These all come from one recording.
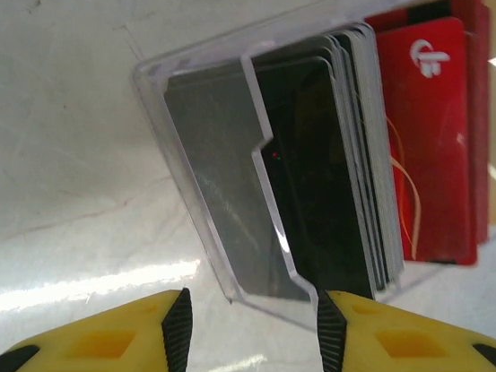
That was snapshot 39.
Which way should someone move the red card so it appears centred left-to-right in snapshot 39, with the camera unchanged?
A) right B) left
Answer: B)
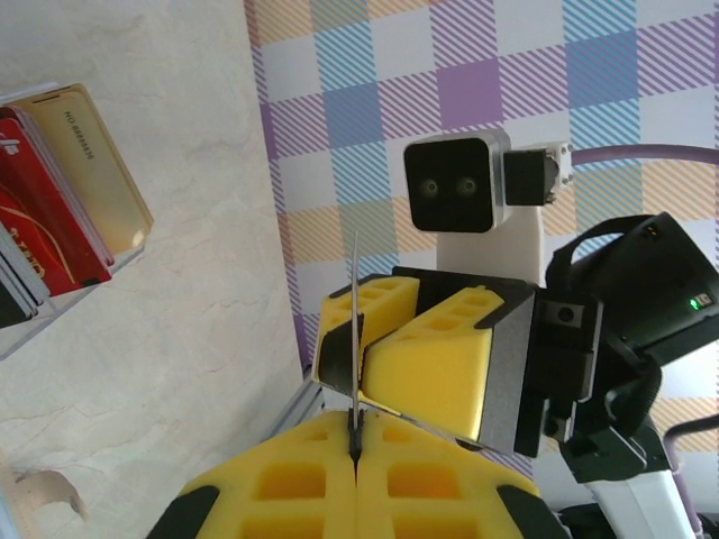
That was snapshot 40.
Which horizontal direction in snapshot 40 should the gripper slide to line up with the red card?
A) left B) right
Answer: A)
